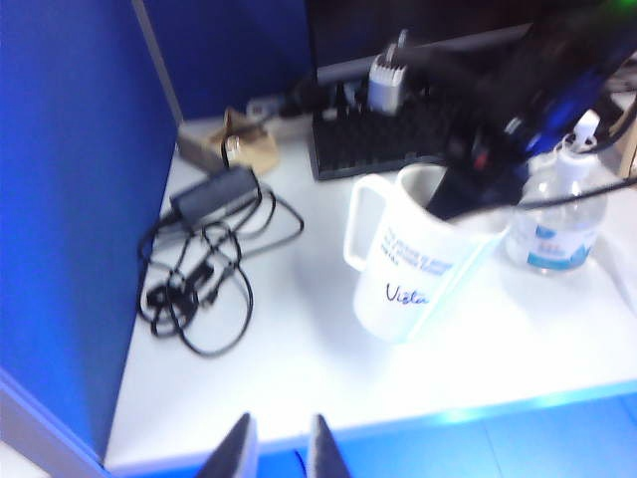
depth of the spot at pixel (591, 382): 0.40m
spatial distance the blue partition at (71, 199) to the white ceramic cup at (408, 270): 0.30m
deeper object, the blue partition at (71, 199) vs the keyboard at (389, 138): The keyboard
the spot at pixel (312, 118) depth value: 0.73m
the white ceramic cup at (408, 270) distance to camera: 0.31m
nearest pick (the spot at pixel (329, 296), the spot at pixel (43, 371)): The spot at pixel (43, 371)
camera range to the spot at pixel (467, 19): 0.59m
nearest pick (the spot at pixel (601, 447), the spot at pixel (242, 447)): The spot at pixel (242, 447)
